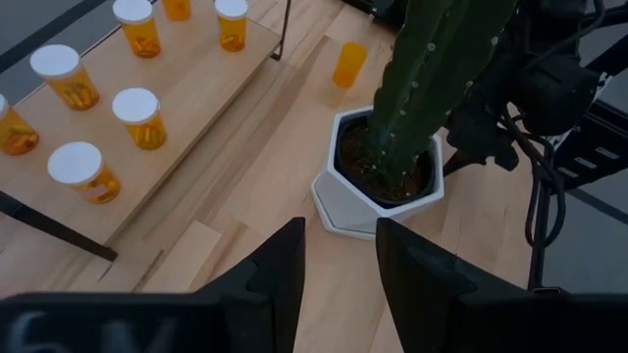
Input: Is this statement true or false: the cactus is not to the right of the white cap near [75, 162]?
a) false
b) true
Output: a) false
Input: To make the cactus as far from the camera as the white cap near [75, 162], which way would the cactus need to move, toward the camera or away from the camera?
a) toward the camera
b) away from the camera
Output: b) away from the camera
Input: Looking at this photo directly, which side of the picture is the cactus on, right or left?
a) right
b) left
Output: a) right
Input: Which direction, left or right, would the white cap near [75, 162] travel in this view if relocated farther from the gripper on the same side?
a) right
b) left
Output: b) left
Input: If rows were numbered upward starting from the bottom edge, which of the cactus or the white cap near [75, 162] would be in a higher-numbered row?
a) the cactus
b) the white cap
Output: a) the cactus
